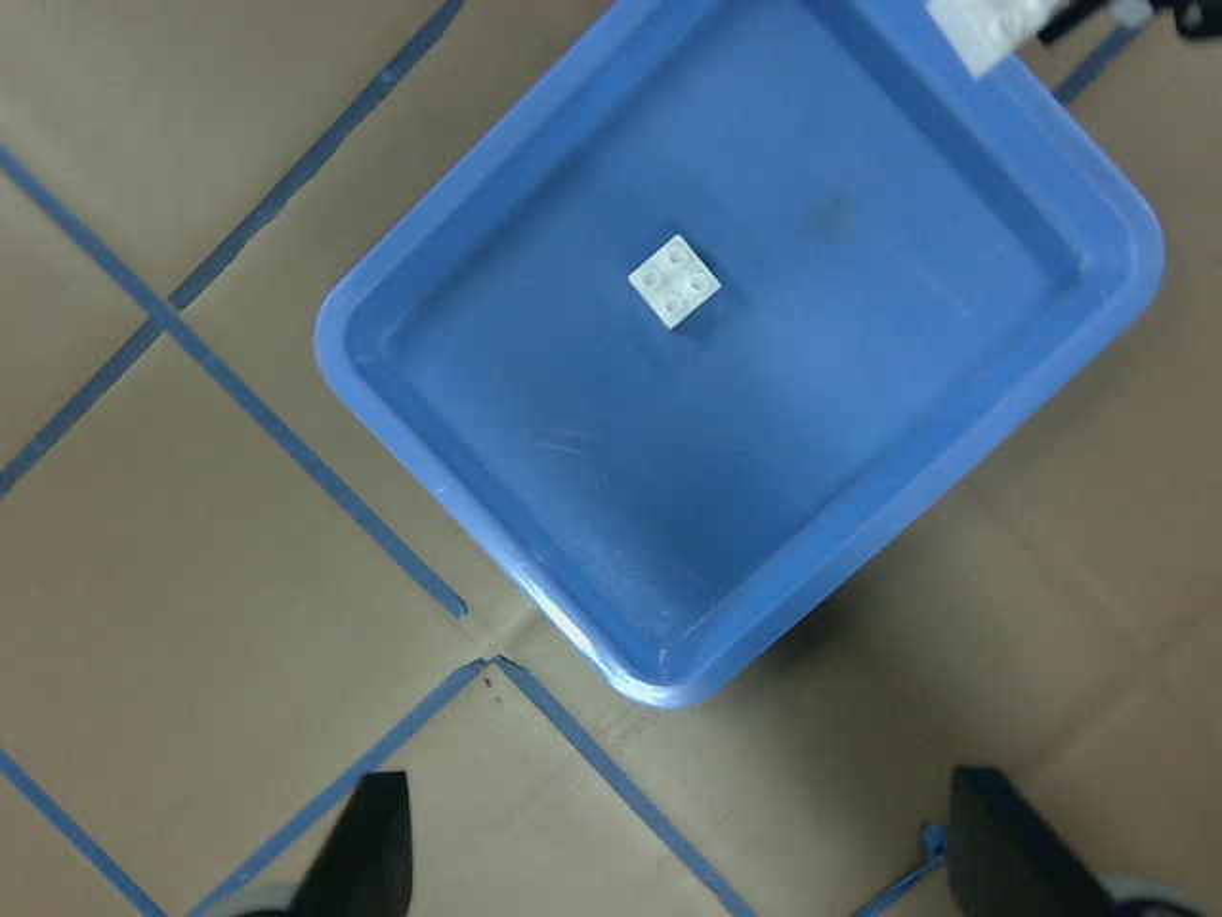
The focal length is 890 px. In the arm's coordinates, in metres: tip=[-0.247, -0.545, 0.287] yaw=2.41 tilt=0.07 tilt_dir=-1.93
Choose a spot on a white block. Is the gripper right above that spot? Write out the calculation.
White block: pixel (673, 281)
Going straight down, the gripper lands at: (660, 547)
Offset right in the picture: about 0.008 m
Offset up in the picture: about 0.131 m
Picture right, in the arm's axes = (cos(yaw), sin(yaw)) = (cos(2.41), sin(2.41)) = (-0.744, 0.668)
Picture up, in the arm's axes = (-sin(yaw), cos(yaw)) = (-0.668, -0.744)
Move = offset right * picture right + offset up * picture up = 0.008 * (-0.744, 0.668) + 0.131 * (-0.668, -0.744) = (-0.093, -0.092) m
Goal = tip + move = (-0.247, -0.545) + (-0.093, -0.092) = (-0.340, -0.637) m
Distance to move = sqrt((-0.093)^2 + (-0.092)^2) = 0.131 m
Lined up (within 0.02 m)? 0.131 >= 0.02, so no
